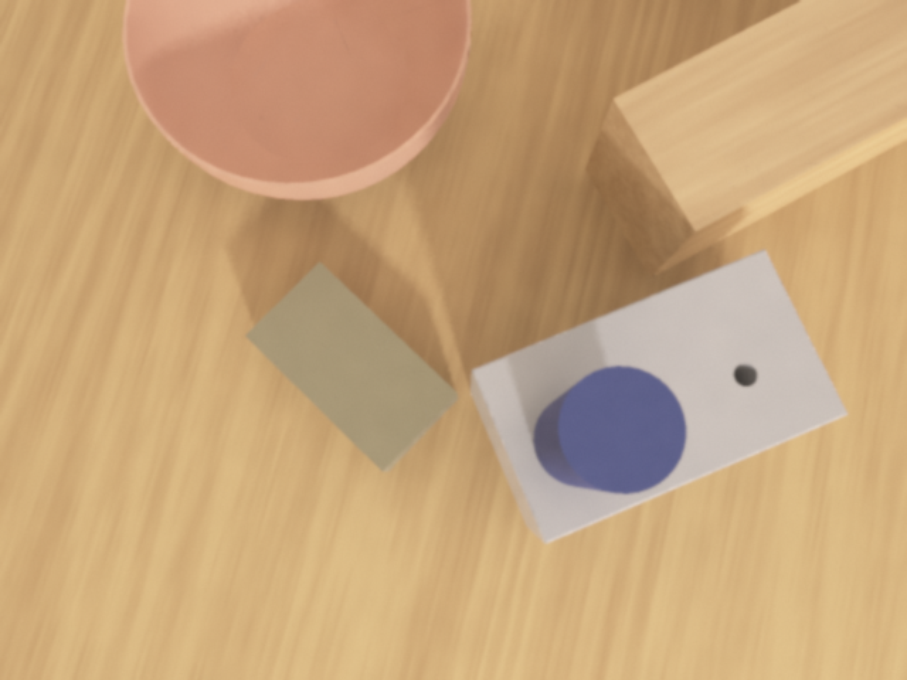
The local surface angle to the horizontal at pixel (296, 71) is 0°.
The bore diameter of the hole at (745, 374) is 0.006 m.
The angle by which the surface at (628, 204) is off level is 90°.
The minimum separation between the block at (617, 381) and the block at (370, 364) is 0.005 m.
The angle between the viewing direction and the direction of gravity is 10°.
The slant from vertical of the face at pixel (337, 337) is 90°.
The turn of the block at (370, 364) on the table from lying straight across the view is 44°.
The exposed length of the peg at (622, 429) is 0.055 m.
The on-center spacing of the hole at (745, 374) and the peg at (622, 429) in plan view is 0.047 m.
